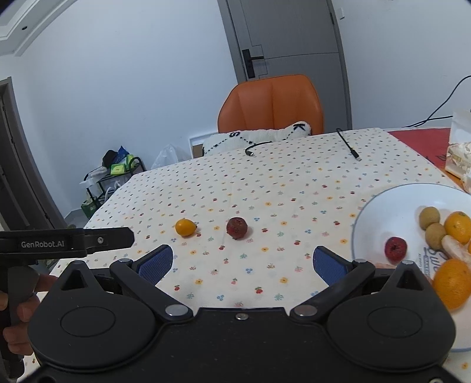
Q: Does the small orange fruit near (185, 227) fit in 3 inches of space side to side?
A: Yes.
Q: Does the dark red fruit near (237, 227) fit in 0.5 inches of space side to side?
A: No.
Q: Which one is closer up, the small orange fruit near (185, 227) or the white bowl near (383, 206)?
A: The white bowl.
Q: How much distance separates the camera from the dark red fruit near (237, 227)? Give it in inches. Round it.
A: 10 inches.
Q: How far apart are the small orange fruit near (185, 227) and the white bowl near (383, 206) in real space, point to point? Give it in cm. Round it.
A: 24 centimetres.
